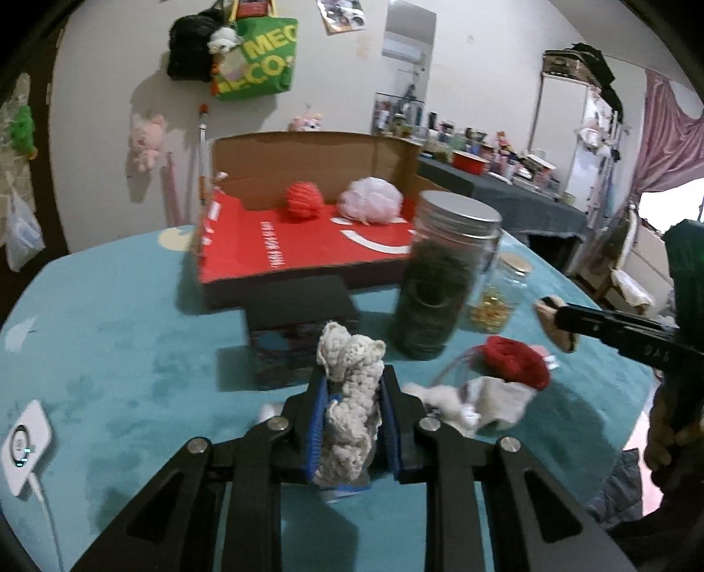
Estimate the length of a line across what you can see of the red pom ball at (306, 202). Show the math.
Physical span: about 5.7 cm
Endpoints: (285, 202), (324, 202)
Span in pixels = 324 - 285 = 39 px
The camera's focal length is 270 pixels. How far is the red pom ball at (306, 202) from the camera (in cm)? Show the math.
Distance = focal length * physical span / span in pixels = 270 * 5.7 / 39 = 39.5 cm
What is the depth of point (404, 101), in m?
1.082
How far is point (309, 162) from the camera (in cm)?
40.4
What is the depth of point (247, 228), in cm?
36.6
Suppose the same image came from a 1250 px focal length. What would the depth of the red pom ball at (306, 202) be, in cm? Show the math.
Distance = focal length * physical span / span in pixels = 1250 * 5.7 / 39 = 182.7 cm
